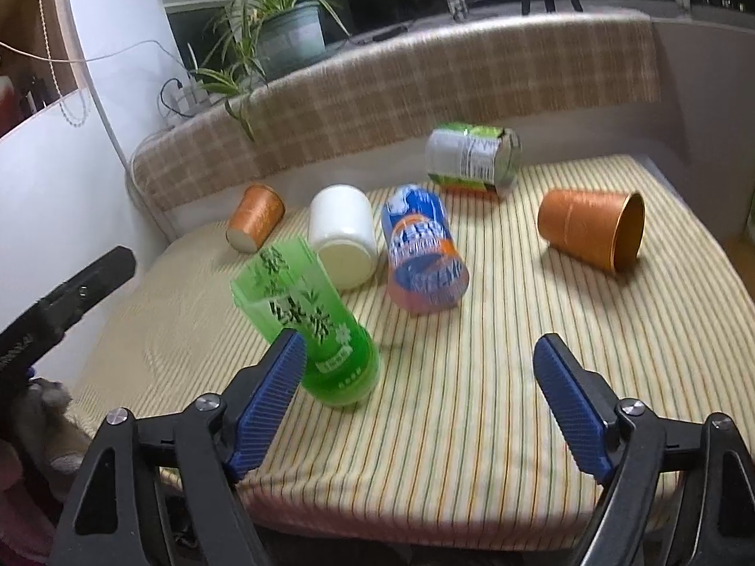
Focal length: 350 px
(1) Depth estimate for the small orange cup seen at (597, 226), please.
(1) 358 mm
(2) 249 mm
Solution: (2) 249 mm
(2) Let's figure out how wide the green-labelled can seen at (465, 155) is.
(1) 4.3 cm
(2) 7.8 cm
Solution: (2) 7.8 cm
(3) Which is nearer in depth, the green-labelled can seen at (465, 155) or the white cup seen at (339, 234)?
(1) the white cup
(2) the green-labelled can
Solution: (1) the white cup
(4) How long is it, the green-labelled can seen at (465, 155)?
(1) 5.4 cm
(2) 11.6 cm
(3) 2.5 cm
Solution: (2) 11.6 cm
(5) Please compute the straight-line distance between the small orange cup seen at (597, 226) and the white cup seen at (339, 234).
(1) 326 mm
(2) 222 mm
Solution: (2) 222 mm
